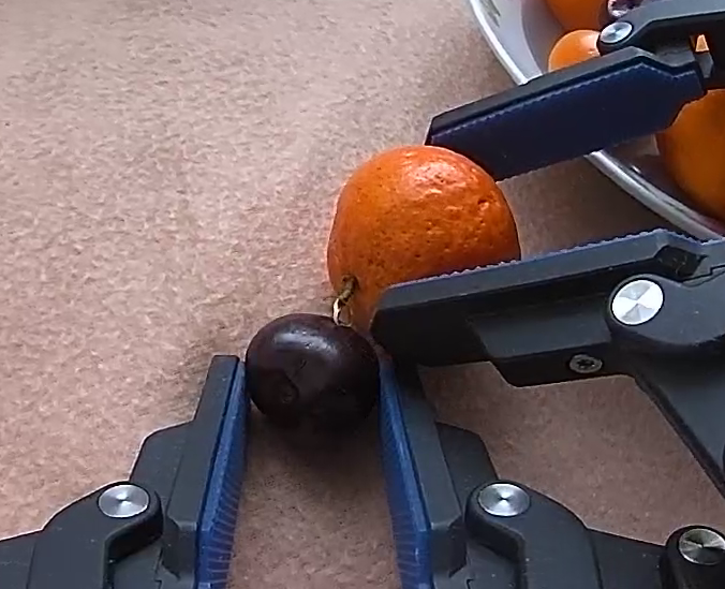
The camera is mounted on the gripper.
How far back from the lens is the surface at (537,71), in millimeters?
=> 175 millimeters
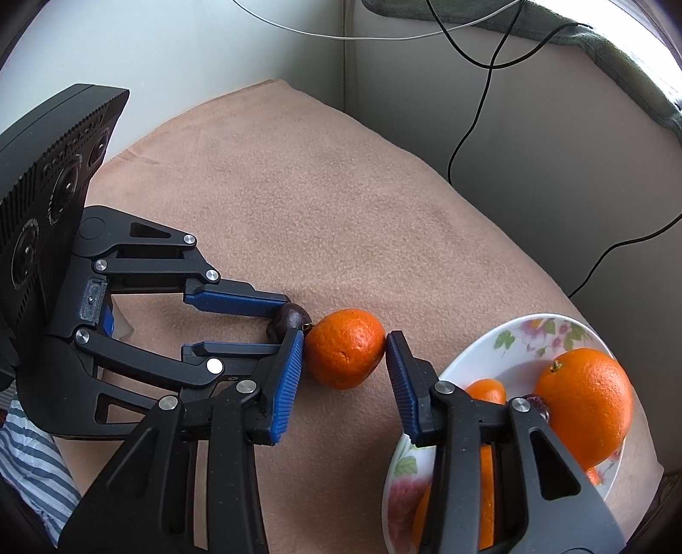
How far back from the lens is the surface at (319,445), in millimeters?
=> 121 millimeters
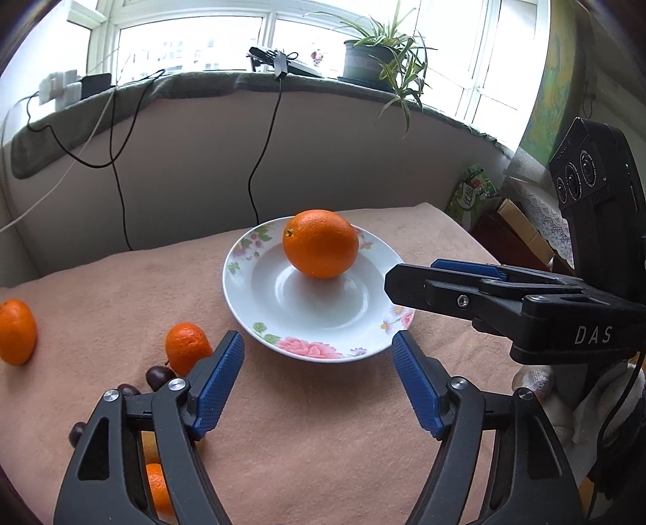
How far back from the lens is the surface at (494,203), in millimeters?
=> 686 millimeters
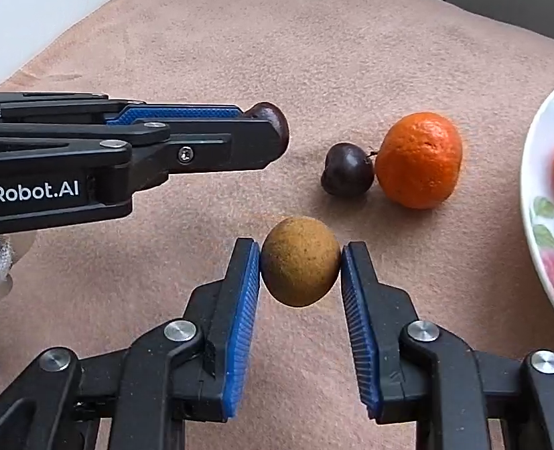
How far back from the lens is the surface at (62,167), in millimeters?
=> 84 millimeters
